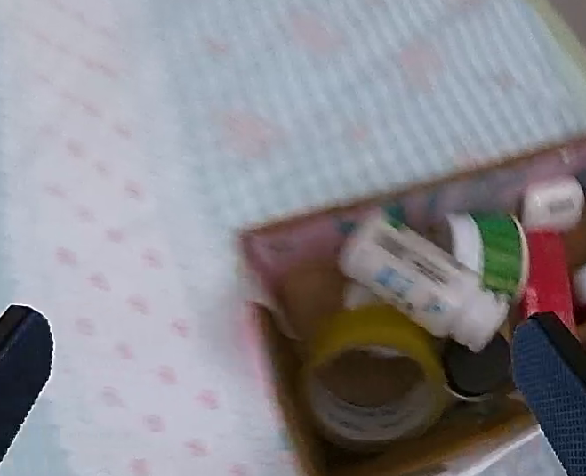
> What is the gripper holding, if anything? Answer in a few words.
Nothing
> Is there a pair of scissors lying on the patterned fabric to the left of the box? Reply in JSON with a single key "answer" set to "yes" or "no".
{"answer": "no"}
> The cardboard box @ 400,472 is how far from the spot @ 418,277? Answer in centimeters.
Approximately 11.7 centimeters
> Determine whether the spot @ 418,277 is positioned at a distance of less than 20 centimeters from the camera. Reply YES or NO.
NO
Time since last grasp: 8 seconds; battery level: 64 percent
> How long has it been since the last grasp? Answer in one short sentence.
It has been 8 seconds since the last grasp.
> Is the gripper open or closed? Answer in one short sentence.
The gripper is open.
